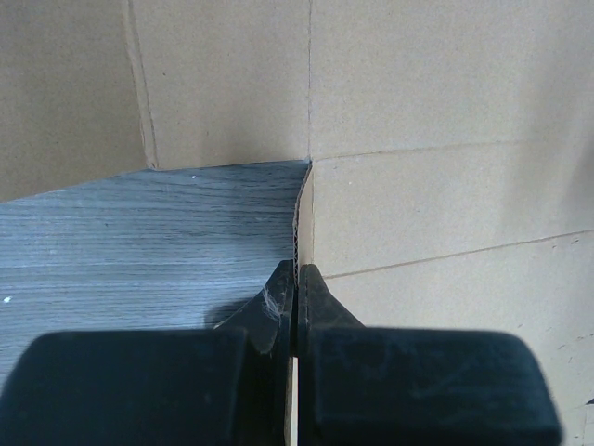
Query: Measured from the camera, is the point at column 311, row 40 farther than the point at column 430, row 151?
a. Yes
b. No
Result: b
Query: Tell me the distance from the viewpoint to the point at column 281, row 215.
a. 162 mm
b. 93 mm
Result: a
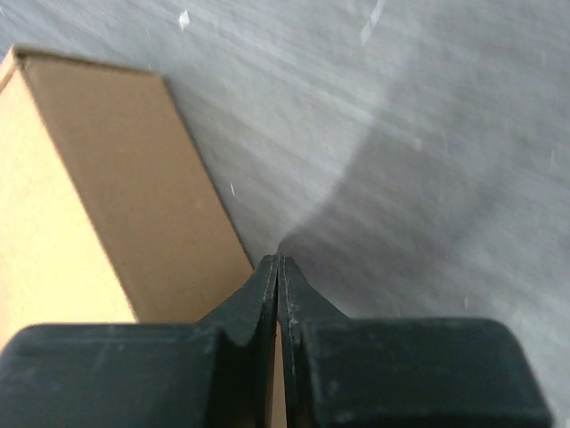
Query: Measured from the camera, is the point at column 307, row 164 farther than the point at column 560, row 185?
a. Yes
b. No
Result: a
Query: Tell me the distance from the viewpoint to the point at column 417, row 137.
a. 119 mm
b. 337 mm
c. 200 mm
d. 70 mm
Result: a
